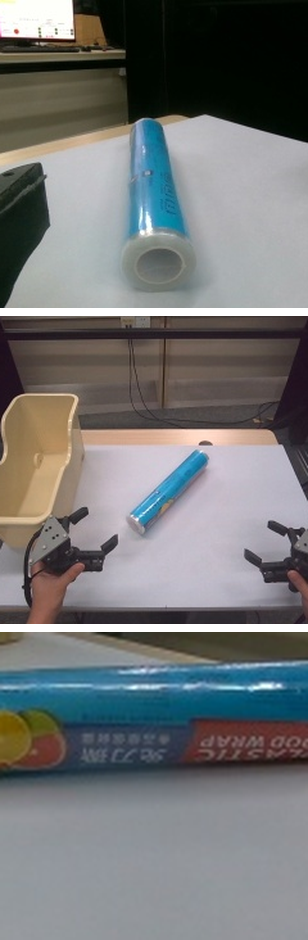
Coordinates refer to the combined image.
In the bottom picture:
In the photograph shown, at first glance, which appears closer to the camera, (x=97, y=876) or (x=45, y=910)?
(x=45, y=910)

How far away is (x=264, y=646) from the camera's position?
1637mm

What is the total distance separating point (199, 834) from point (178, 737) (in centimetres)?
6.9

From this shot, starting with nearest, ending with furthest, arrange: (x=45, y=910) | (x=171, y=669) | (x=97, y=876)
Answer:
(x=45, y=910) → (x=97, y=876) → (x=171, y=669)

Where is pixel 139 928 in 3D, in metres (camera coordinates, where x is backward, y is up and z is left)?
(-0.225, -0.057, 0.006)

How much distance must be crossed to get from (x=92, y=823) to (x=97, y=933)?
0.268 ft

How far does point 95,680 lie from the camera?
32.7 centimetres

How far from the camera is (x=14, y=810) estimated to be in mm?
298

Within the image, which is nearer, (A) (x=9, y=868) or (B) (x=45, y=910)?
(B) (x=45, y=910)

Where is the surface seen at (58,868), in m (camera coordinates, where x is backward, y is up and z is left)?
(-0.258, -0.038, 0.044)

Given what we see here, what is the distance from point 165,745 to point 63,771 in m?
0.063

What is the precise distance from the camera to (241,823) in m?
0.301

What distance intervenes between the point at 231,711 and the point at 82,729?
0.086 metres

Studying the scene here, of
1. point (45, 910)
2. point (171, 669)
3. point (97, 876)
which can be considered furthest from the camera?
point (171, 669)

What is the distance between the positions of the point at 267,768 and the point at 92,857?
0.141m

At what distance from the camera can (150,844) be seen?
27.8 centimetres

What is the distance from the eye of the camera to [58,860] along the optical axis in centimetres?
26.2

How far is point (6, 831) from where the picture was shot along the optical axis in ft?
0.922

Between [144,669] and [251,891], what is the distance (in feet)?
0.497

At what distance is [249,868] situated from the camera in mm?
267

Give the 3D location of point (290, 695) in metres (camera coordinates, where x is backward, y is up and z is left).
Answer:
(-0.343, 0.051, -0.077)

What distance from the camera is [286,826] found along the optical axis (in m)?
0.302
